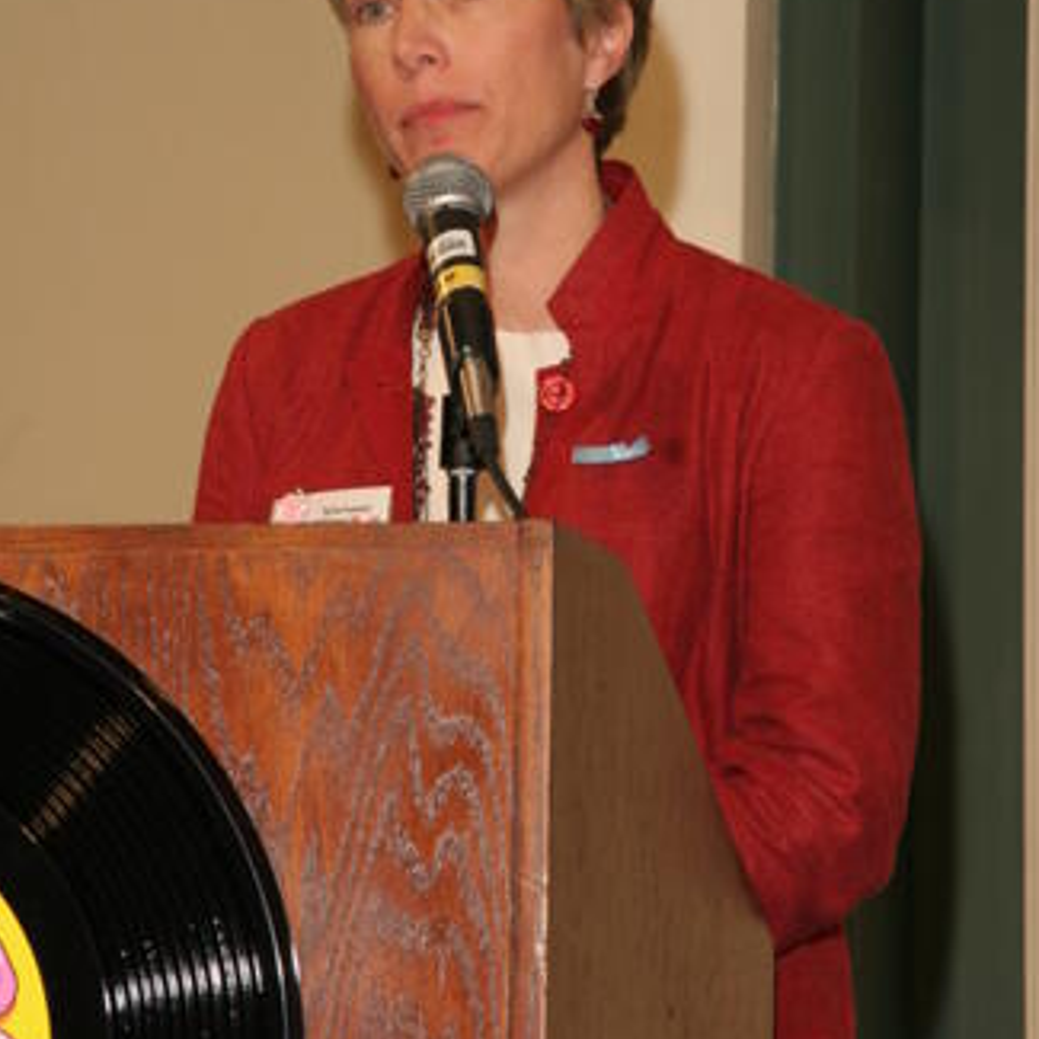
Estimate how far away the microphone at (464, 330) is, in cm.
481.3
